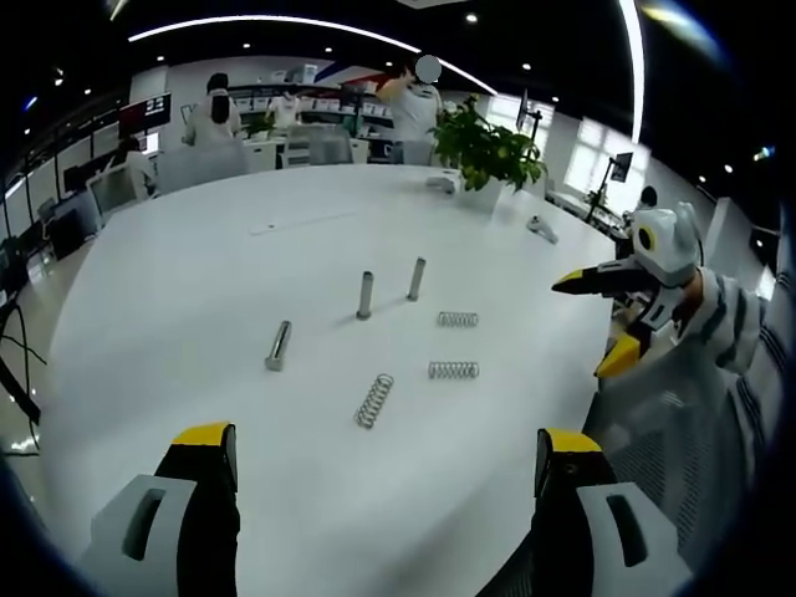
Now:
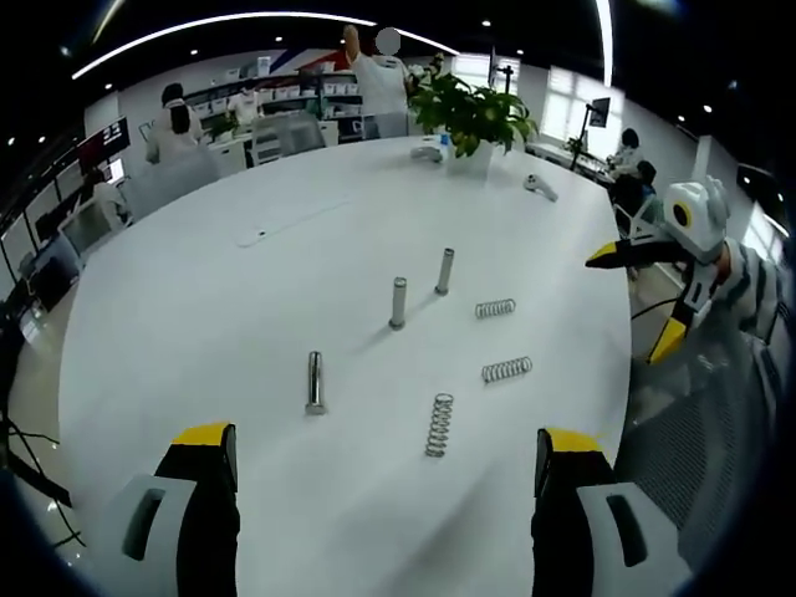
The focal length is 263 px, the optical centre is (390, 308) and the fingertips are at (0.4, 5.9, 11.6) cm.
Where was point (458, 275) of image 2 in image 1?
[433, 290]
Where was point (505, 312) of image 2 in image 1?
[467, 324]
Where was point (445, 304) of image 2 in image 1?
[412, 308]
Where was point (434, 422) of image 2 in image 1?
[370, 397]
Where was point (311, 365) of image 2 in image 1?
[280, 330]
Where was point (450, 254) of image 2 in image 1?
[422, 263]
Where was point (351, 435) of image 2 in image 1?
[296, 391]
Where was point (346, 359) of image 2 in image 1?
[311, 333]
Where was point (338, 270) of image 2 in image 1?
[328, 266]
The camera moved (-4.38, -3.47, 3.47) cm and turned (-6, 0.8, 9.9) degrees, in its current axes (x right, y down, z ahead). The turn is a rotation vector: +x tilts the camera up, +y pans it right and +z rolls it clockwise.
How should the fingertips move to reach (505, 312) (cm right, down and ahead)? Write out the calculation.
Match in image 1: (467, 324)
Lens distortion: too large to triangulate
Depth by eye ≈ 29.0 cm
Right of the camera ≈ 13.6 cm
Down from the camera ≈ 0.5 cm
Offset = (right, down, depth) − fingertips = (13.6, 0.5, 29.0) − (0.4, 5.9, 11.6) = (13.2, -5.4, 17.4) cm
Between the fingers? no
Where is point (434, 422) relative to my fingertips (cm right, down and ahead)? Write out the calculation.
Match in image 1: (370, 397)
Lens distortion: small
Corrected for the turn = (370, 397) rotated by (6, -0.8, -9.9) degrees = (380, 370)
Disparity in x = 380 − 434 = -54 px
Pixels from centre = 380 − 390 = -10 px
Depth = (focal length × move right − pixels from centre × move ahead) / disparity = (263 × (-4.38) − (-10) × 3.47) / (-54) = (-1151.94 − (-34.7)) / (-54) = -1117.24 / (-54) = 20.7 cm
Right of the camera ≈ 3.7 cm
Down from the camera ≈ 9.7 cm
Offset = (right, down, depth) − fingertips = (3.7, 9.7, 20.7) − (0.4, 5.9, 11.6) = (3.3, 3.8, 9.1) cm
Between the fingers? no
